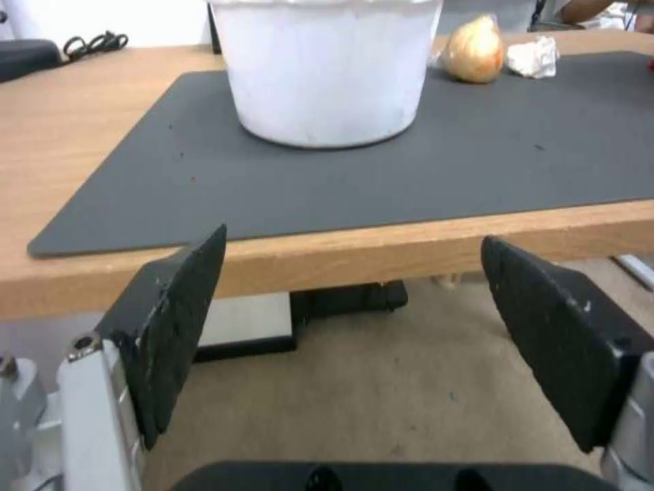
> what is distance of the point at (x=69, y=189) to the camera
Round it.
Relative to the camera, the point at (x=69, y=189) sits at a depth of 0.25 m.
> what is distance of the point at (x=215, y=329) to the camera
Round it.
Relative to the camera, the point at (x=215, y=329) sits at a depth of 1.13 m.
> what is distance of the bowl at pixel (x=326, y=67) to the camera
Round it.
Relative to the camera, the bowl at pixel (x=326, y=67) sits at a depth of 0.25 m.
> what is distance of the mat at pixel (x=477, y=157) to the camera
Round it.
Relative to the camera, the mat at pixel (x=477, y=157) sits at a depth of 0.28 m.
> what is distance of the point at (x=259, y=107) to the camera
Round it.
Relative to the camera, the point at (x=259, y=107) sits at a depth of 0.28 m.
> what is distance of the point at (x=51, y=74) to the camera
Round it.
Relative to the camera, the point at (x=51, y=74) sits at a depth of 0.53 m.
